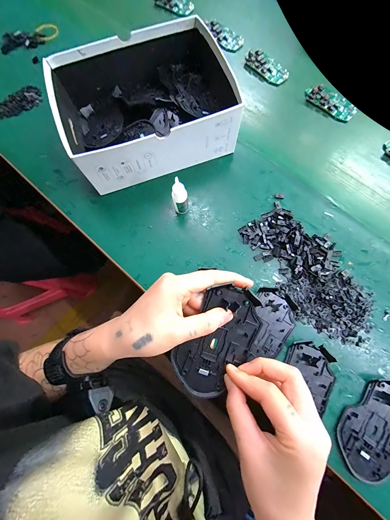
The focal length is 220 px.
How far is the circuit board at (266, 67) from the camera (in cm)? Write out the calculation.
Edges: (247, 53), (285, 81)
Real size: about 9.4 cm
Size in pixels = sqrt((285 - 247)^2 + (81 - 53)^2) = 47 px
Distance = focal length * real size / size in pixels = 220 * 9.4 / 47 = 44.0 cm
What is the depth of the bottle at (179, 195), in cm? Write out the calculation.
Edges: (177, 177), (180, 214)
Real size: about 5.4 cm
Size in pixels = sqrt((180 - 177)^2 + (214 - 177)^2) = 37 px
Distance = focal length * real size / size in pixels = 220 * 5.4 / 37 = 32.1 cm
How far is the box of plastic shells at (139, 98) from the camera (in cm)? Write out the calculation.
Edges: (58, 133), (234, 76)
Real size: about 29.3 cm
Size in pixels = sqrt((234 - 58)^2 + (133 - 76)^2) = 185 px
Distance = focal length * real size / size in pixels = 220 * 29.3 / 185 = 34.8 cm
